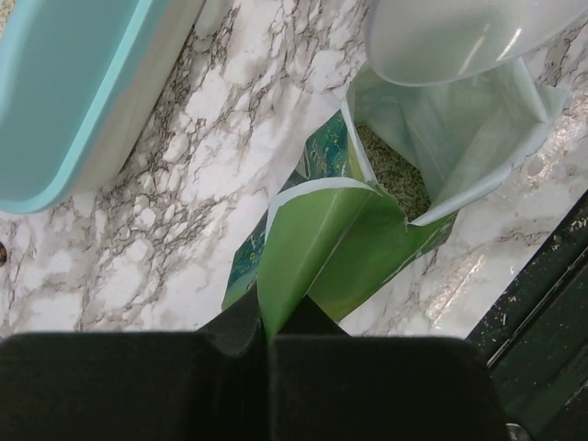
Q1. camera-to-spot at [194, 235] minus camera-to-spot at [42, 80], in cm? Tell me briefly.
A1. About 13.4 cm further away.

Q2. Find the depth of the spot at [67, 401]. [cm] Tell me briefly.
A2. That's 3.0 cm.

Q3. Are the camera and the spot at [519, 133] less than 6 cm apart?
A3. no

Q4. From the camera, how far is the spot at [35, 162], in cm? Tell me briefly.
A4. Around 31.7 cm.

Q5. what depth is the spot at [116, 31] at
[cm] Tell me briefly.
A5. Approximately 30.2 cm.

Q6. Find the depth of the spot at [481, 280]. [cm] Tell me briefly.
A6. I'd say 33.5 cm.

